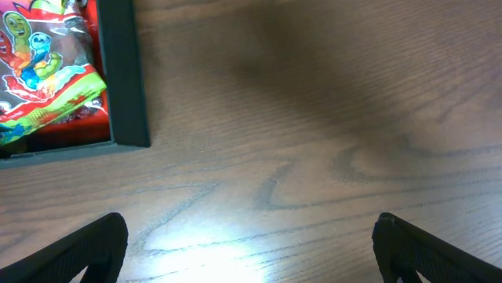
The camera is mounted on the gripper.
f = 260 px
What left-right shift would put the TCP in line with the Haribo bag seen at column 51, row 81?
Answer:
My estimate is 5.7 inches left.
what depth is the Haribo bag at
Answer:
That's 7.2 inches.
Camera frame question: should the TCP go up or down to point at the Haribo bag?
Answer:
Shift up, then it points at the Haribo bag.
